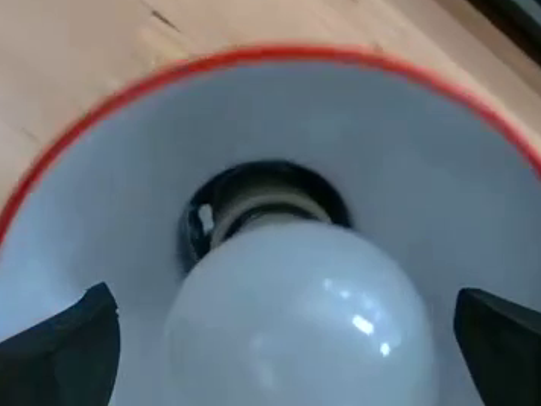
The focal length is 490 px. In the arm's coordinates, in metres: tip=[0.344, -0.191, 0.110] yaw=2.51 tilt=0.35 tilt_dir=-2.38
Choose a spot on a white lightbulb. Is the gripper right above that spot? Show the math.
White lightbulb: at (300, 348)
Going straight down, the gripper lands at: (294, 311)
Error right in the picture ~ -0.001 m
Error up in the picture ~ -0.006 m
Picture right, in the arm's axes = (cos(yaw), sin(yaw)) = (cos(2.51), sin(2.51)) = (-0.807, 0.590)
Picture up, in the arm's axes = (-sin(yaw), cos(yaw)) = (-0.590, -0.807)
Move = error right * picture right + error up * picture up = -0.001 * (-0.807, 0.590) + (-0.006) * (-0.590, -0.807) = (0.004, 0.004) m
Target = tip + move = (0.344, -0.191) + (0.004, 0.004) = (0.348, -0.187) m
Length of the move = sqrt(0.004**2 + 0.004**2) = 0.006 m
Lined up (within 0.02 m)? 0.006 < 0.02, so yes
